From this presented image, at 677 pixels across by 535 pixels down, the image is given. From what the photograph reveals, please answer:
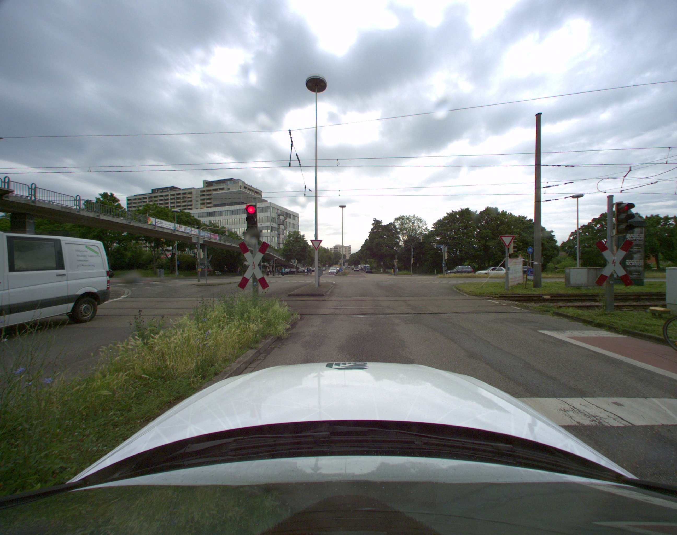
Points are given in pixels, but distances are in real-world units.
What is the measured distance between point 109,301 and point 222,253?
47283 mm

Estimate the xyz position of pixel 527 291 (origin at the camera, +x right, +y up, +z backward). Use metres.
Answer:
(10.84, -1.45, -14.88)

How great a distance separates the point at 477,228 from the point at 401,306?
49.3 meters

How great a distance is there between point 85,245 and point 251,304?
19.0ft

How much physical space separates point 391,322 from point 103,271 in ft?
29.0

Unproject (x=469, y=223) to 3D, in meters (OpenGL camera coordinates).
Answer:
(26.26, 8.79, -52.66)

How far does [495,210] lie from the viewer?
174ft

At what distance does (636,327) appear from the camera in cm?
563

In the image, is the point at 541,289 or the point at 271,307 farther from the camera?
the point at 541,289

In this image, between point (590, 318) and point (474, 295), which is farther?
point (474, 295)

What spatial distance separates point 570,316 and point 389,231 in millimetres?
64555

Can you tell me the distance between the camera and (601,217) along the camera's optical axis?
51997 mm

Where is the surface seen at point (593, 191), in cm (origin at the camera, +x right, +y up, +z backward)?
(1347, 393, -1364)

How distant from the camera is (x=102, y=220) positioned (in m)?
21.6

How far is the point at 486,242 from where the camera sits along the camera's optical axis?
51080mm

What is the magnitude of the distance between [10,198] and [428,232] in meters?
58.2

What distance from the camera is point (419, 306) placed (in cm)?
980

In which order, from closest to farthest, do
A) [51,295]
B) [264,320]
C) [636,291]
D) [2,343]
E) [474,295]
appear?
[2,343], [264,320], [51,295], [474,295], [636,291]

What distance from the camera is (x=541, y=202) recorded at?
15.8 metres

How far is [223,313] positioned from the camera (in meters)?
5.22

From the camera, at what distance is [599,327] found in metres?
6.31

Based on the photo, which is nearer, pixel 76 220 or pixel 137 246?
pixel 76 220

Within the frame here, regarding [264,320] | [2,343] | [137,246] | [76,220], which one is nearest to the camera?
[2,343]
